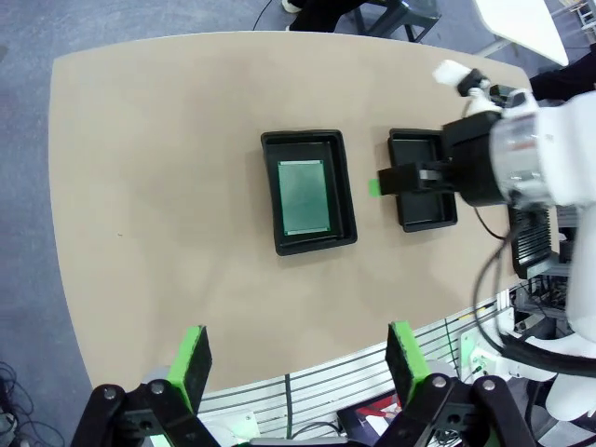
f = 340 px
Work out how far the spot at [208, 55] is from the camera's viewpoint. Give it in cm. Round it. Return JSON.
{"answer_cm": 50}
What's the camera depth reading for the spot at [366, 185]? Give it in cm. Round it. Return JSON.
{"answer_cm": 59}
distance camera the spot at [432, 318]
Give it in cm. Round it. Return JSON.
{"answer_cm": 63}
How far off is the spot at [56, 199] from whoever took this picture? Give it in cm. Round it. Return JSON.
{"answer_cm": 42}
What depth does the camera see the spot at [439, 175] at? Give it in cm. Round it. Return JSON.
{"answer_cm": 32}
